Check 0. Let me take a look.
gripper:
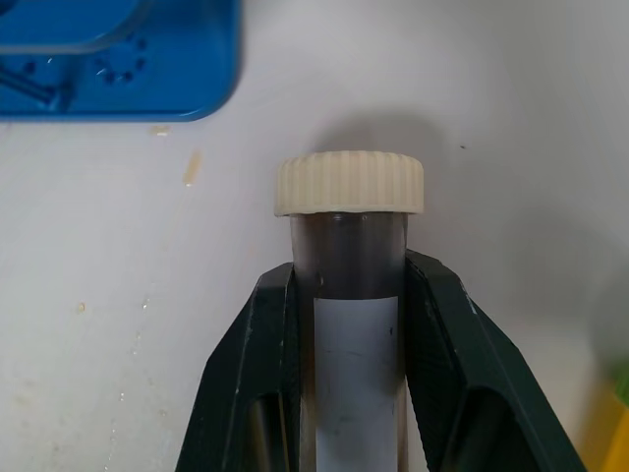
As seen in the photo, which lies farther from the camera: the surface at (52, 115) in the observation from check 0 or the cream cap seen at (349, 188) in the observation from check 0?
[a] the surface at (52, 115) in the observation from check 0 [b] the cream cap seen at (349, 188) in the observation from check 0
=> a
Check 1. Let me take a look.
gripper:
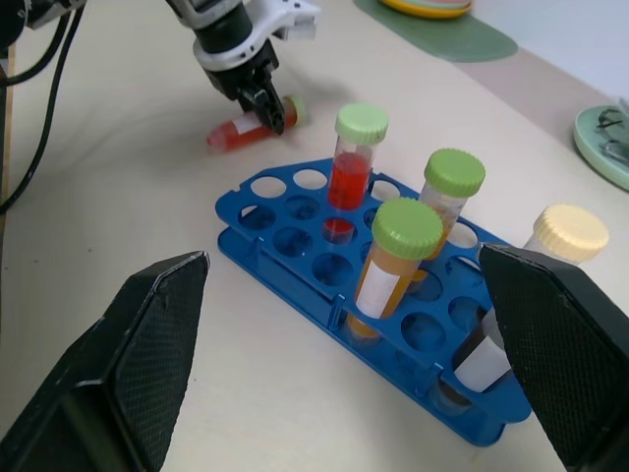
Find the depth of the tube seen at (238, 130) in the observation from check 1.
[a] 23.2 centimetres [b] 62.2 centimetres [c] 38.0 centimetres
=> c
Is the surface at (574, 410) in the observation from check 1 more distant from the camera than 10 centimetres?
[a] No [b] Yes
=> a
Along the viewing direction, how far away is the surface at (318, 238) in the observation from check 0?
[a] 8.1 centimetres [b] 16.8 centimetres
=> a
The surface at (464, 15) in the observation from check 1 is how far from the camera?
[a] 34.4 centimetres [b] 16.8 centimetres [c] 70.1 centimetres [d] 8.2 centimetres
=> c
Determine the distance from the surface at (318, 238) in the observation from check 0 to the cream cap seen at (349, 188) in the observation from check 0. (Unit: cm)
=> 1.2 centimetres
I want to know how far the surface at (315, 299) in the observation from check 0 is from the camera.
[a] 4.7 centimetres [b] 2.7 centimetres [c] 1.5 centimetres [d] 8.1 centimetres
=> d
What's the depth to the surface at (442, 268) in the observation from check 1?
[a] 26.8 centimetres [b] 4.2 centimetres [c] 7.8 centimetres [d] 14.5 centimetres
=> a
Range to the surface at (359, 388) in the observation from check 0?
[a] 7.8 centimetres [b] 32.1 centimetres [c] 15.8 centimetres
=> a
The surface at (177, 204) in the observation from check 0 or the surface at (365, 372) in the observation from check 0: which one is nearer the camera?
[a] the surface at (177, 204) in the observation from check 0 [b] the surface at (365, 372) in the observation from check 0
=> b
